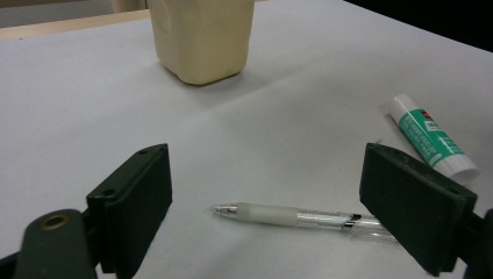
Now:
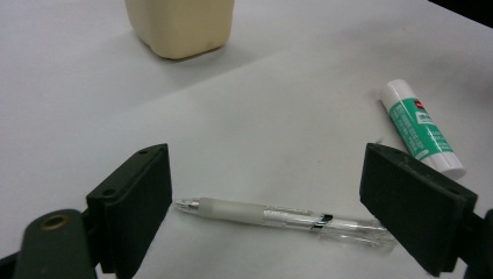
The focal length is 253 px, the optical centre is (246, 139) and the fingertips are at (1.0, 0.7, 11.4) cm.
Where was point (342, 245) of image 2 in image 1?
[372, 243]
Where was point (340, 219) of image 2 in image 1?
[368, 218]
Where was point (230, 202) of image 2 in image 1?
[266, 206]
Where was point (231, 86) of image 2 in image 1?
[251, 106]
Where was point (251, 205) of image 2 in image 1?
[285, 208]
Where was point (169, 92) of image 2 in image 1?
[195, 113]
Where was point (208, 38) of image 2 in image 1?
[228, 64]
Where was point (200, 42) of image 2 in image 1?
[220, 68]
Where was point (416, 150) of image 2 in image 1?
[430, 154]
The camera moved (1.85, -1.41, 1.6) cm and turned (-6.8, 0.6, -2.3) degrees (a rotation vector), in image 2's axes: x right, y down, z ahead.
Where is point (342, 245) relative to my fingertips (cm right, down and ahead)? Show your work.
In image 1: (372, 243)
Lens distortion: small
Without the rotation = (372, 243) rotated by (6.8, -0.6, 2.3) degrees = (360, 214)
Shift in y = 214 - 245 = -31 px
Pixels from centre = 214 - 139 = 75 px
Depth = (focal length · move down - pixels from centre · move ahead) / shift = (253 · (-1.41) - 75 · 1.6) / (-31) = (-356.73 - 120) / (-31) = -476.73 / (-31) = 15.4 cm
Right of the camera = (x - centre x) · depth / focal length = (342 - 246) · 15.4 / 253 = 5.8 cm
Down from the camera = (y - centre y) · depth / focal length = (245 - 139) · 15.4 / 253 = 6.5 cm
From the fingertips = (right, down, depth) - fingertips = (5.8, 6.5, 15.4) - (1.0, 0.7, 11.4) = (4.8, 5.8, 4.0) cm
Between the fingers? no
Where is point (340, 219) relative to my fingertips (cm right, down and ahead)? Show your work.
In image 1: (368, 218)
Lens distortion: small
Without the rotation = (368, 218) rotated by (6.8, -0.6, 2.3) degrees = (359, 190)
Shift in y = 190 - 219 = -29 px
Pixels from centre = 190 - 139 = 51 px
Depth = (focal length · move down - pixels from centre · move ahead) / shift = (253 · (-1.41) - 51 · 1.6) / (-29) = (-356.73 - 81.6) / (-29) = -438.33 / (-29) = 15.1 cm
Right of the camera = (x - centre x) · depth / focal length = (340 - 246) · 15.1 / 253 = 5.6 cm
Down from the camera = (y - centre y) · depth / focal length = (219 - 139) · 15.1 / 253 = 4.8 cm
From the fingertips = (right, down, depth) - fingertips = (5.6, 4.8, 15.1) - (1.0, 0.7, 11.4) = (4.6, 4.1, 3.7) cm
Between the fingers? no
